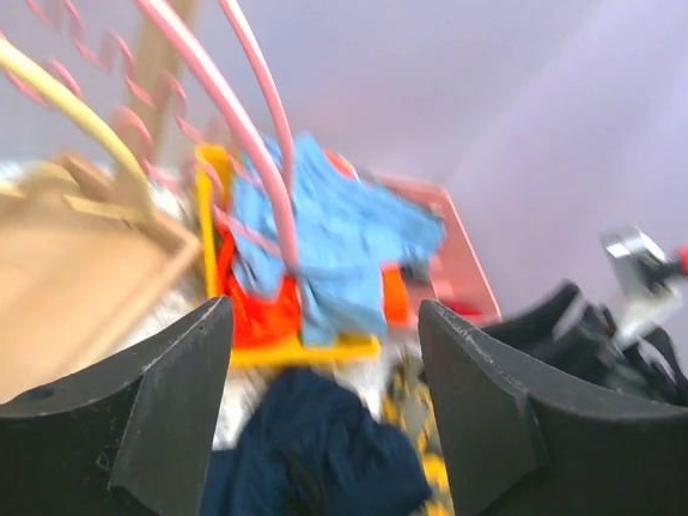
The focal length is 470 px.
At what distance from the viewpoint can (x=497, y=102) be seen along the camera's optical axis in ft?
3.092

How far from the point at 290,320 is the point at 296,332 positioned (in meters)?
0.023

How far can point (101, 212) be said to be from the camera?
64.4 centimetres

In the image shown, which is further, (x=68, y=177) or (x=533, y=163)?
(x=533, y=163)

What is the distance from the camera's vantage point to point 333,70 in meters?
0.750

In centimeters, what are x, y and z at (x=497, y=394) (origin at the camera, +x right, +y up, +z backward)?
(2.7, -2.4, -8.2)

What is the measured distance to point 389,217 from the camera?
28.82 inches

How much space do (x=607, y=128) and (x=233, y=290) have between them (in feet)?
2.165

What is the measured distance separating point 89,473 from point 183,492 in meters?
0.046

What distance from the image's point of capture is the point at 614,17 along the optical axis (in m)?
0.775

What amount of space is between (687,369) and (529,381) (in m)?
0.774

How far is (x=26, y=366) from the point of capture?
0.517m

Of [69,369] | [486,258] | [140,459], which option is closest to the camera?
[140,459]

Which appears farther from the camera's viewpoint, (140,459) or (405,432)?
(405,432)

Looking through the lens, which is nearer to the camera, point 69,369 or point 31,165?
point 69,369

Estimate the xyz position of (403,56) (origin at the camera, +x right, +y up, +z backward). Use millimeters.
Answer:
(99, 332, -773)

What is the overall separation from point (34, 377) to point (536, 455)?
59.5 centimetres

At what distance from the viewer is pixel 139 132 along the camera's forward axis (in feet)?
1.746

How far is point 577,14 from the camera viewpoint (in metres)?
0.808

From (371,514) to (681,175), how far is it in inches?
25.39

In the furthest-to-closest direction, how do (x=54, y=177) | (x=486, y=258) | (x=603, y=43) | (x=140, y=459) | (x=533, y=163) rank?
(x=486, y=258)
(x=533, y=163)
(x=603, y=43)
(x=54, y=177)
(x=140, y=459)

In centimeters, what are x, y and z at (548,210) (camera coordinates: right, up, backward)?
(37.7, 8.8, -87.4)

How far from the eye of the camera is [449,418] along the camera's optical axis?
0.374 feet
